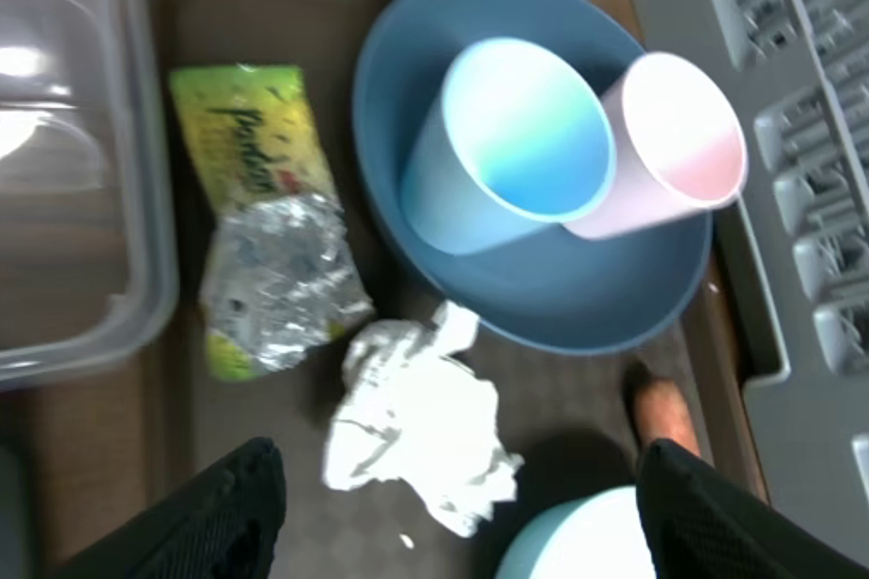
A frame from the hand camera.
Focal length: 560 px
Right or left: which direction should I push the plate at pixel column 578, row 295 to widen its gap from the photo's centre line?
right

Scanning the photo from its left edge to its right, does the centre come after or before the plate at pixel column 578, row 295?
before

